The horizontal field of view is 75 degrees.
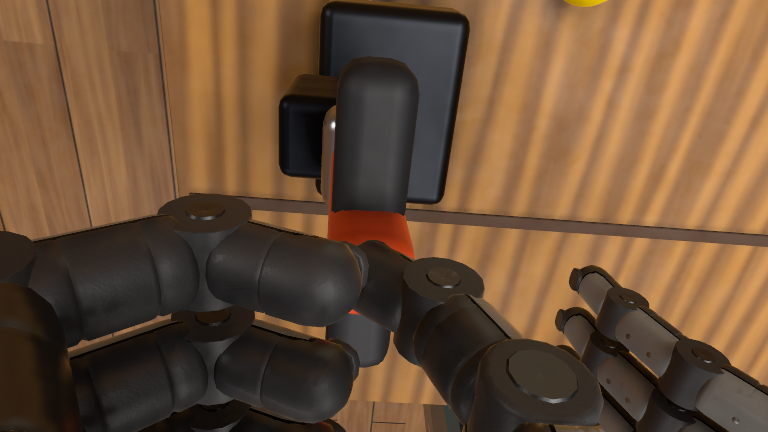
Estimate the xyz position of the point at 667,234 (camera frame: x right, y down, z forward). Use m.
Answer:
(0.255, 0.017, 0.449)

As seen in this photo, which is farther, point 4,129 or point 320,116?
point 4,129

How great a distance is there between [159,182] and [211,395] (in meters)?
1.367

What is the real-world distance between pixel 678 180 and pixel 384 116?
0.367 metres

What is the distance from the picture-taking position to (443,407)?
1.095m

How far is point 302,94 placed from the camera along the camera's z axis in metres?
0.278

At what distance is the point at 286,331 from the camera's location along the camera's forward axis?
99 millimetres

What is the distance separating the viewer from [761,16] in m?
0.370

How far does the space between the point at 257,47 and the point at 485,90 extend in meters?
0.177

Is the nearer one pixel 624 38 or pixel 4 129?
pixel 624 38

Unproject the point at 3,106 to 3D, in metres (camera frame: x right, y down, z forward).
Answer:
(-0.943, -0.271, 1.238)

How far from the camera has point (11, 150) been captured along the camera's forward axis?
128.9 centimetres

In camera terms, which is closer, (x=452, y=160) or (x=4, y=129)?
(x=452, y=160)

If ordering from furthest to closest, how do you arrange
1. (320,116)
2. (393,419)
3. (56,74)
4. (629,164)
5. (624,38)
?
1. (393,419)
2. (56,74)
3. (629,164)
4. (624,38)
5. (320,116)

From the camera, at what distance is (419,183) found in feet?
1.219

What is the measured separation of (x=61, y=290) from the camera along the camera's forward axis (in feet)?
0.231

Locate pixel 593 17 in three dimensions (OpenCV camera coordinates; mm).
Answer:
(154, -146, 368)

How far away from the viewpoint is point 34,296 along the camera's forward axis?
0.217 feet

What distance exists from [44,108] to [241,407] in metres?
1.429

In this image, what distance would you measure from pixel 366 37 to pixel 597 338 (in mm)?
226

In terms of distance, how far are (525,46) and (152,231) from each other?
35.4cm

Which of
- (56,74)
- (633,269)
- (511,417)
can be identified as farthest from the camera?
(56,74)

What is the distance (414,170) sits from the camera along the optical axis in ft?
1.204
